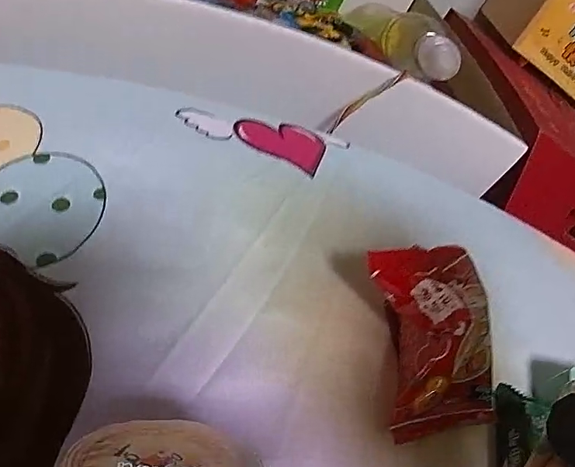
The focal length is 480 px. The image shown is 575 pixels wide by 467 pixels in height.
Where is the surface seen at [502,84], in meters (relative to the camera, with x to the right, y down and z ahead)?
(0.231, -0.164, 0.451)

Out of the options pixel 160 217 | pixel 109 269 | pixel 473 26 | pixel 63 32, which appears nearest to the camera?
pixel 109 269

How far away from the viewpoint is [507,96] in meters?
0.442

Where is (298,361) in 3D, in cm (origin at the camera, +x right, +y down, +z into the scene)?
(0.5, 5.1, 18.8)

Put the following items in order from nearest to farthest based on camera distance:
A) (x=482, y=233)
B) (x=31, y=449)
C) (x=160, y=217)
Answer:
(x=31, y=449)
(x=160, y=217)
(x=482, y=233)

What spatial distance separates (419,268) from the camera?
200mm

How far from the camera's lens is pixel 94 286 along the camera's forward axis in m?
0.168

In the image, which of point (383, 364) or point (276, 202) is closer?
point (383, 364)

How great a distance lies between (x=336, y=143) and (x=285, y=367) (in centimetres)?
16.1

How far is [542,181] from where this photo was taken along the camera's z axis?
419 mm

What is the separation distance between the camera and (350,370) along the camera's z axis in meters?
0.197

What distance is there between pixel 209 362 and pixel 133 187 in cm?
8.7

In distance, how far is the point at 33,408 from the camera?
5.16 inches

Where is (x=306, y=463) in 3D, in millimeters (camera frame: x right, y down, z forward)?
(10, 84, 163)

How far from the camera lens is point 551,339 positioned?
292mm

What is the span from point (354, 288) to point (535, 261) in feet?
0.661

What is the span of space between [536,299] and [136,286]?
0.902ft

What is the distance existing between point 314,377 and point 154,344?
2.61 inches

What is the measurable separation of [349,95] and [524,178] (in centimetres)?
20.6

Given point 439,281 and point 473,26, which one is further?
point 473,26

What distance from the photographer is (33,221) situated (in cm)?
17.4

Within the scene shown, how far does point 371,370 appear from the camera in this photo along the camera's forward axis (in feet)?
0.663

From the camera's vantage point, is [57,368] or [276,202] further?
[276,202]
